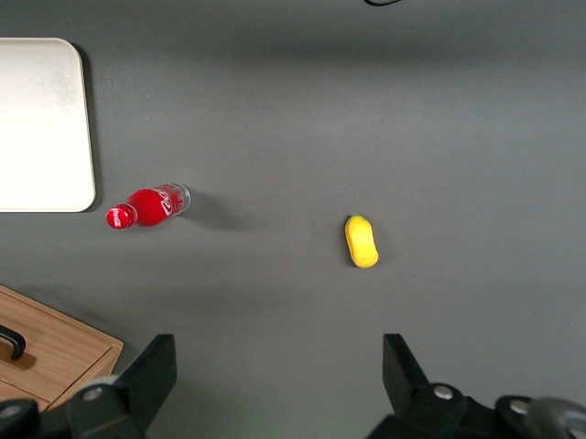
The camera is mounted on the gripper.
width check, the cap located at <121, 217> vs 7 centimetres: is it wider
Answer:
No
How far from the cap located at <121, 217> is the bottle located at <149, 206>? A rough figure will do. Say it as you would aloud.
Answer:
Five centimetres
